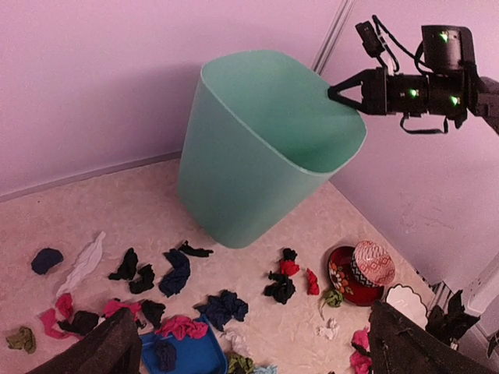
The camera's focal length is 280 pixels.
Estimate the left/right move needed to align the gripper with the bin near column 257, row 93. [centimeters] Use a full sentence. The lateral move that lines the hand up with the bin near column 257, row 93 is 1.4 centimeters right.
vertical gripper-frame offset to the bin near column 257, row 93? [centimeters] Use a full sentence. According to the wrist camera, the bin near column 257, row 93 sits relative to the claw's center line at 3.3 centimeters up.
The bin near column 257, row 93 — depth? [centimeters] Use a full sentence. The distance from the camera to the bin near column 257, row 93 is 44.9 centimeters.
